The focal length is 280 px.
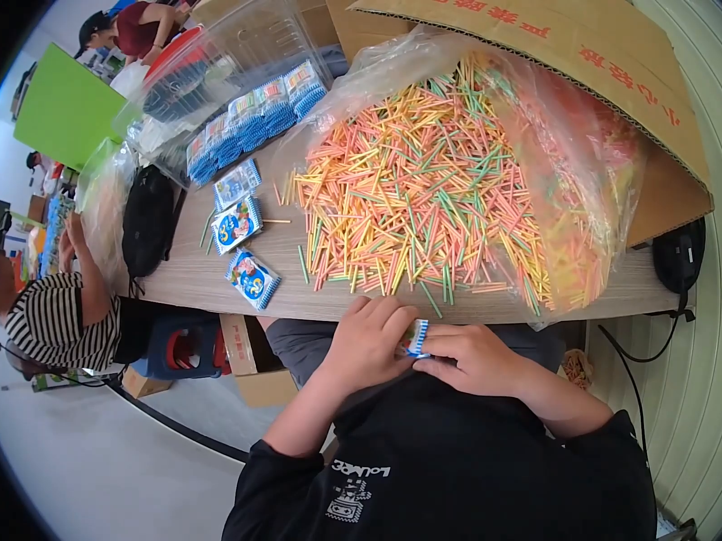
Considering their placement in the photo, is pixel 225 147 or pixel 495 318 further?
pixel 225 147

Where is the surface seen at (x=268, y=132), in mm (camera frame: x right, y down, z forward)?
(-184, -263, 467)

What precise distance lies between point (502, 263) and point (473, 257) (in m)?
0.045

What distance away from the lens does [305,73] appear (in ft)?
1.383

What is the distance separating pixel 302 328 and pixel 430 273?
26.0 centimetres

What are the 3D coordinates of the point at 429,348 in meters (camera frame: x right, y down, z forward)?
(0.076, 0.088, 0.296)

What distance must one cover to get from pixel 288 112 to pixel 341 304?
36.1 centimetres

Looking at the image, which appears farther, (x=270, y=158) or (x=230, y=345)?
(x=230, y=345)

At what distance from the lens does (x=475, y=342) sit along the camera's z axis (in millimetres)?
272

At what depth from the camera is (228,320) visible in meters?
0.892

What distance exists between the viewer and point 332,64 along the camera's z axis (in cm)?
45.5

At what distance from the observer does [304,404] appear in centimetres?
32.9

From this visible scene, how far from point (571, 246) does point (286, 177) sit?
0.487 meters

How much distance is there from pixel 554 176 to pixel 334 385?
0.422 m

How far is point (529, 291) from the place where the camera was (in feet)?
1.163

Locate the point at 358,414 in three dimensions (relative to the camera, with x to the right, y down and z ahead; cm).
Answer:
(-0.9, 24.0, 42.1)

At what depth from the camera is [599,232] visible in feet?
0.945

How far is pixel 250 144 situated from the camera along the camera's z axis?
1.564 ft

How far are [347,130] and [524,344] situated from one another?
46.1 centimetres

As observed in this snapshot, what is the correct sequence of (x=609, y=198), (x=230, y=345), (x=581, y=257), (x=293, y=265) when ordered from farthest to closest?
(x=230, y=345)
(x=293, y=265)
(x=581, y=257)
(x=609, y=198)

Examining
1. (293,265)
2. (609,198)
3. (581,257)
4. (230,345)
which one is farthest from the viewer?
(230,345)

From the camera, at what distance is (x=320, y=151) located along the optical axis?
17.59 inches
